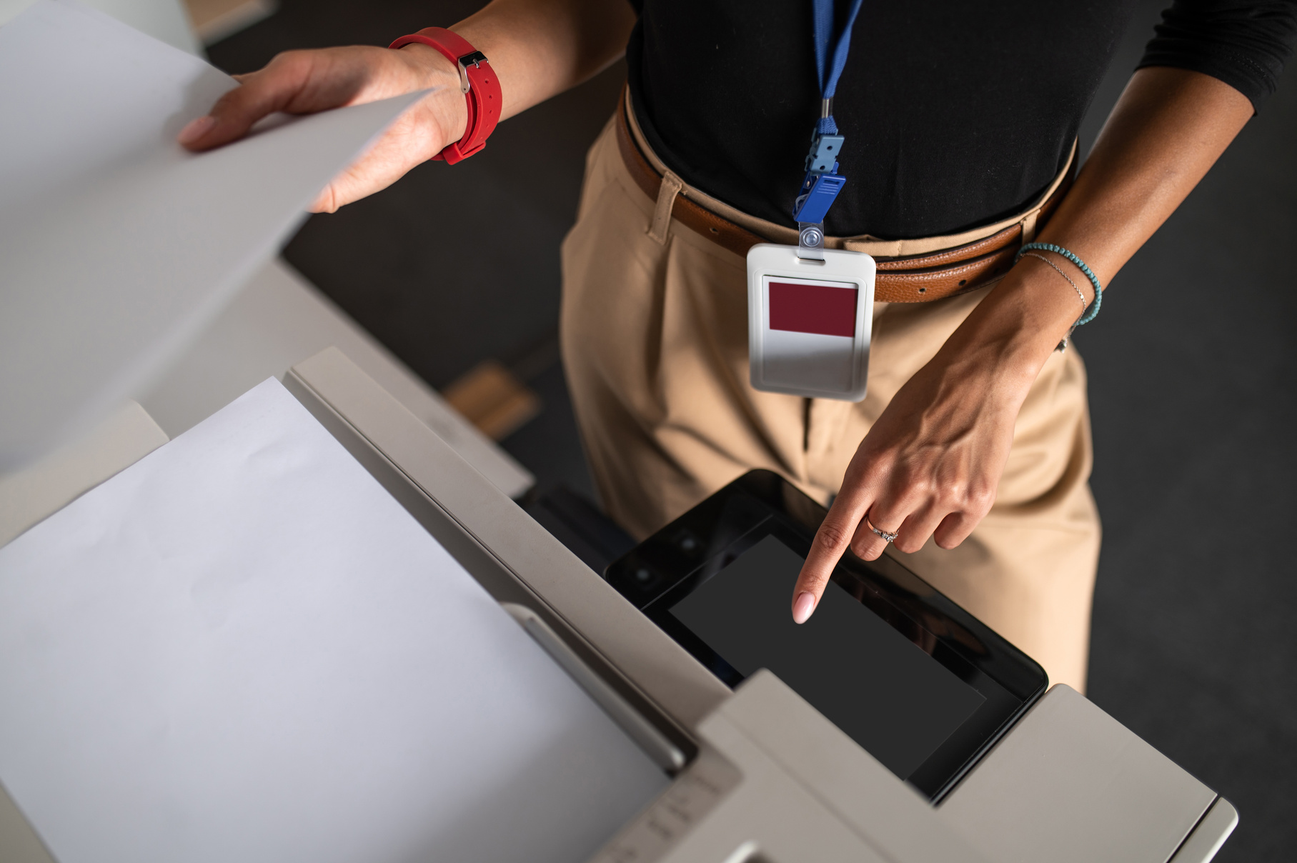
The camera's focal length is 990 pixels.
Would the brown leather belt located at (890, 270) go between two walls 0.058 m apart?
yes
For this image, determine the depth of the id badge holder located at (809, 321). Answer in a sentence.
The depth of the id badge holder located at (809, 321) is 0.634 m.
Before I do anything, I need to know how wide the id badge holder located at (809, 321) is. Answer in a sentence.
A gripper closing on the id badge holder located at (809, 321) needs an opening of about 0.080 m.
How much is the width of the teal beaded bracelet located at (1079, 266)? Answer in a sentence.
The true width of the teal beaded bracelet located at (1079, 266) is 0.054 m.
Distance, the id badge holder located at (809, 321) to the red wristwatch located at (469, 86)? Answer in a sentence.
The direct distance between the id badge holder located at (809, 321) and the red wristwatch located at (469, 86) works out to 0.256 m.
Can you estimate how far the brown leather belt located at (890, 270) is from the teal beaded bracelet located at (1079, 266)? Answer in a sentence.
From the teal beaded bracelet located at (1079, 266) to the brown leather belt located at (890, 270) it is 0.113 m.
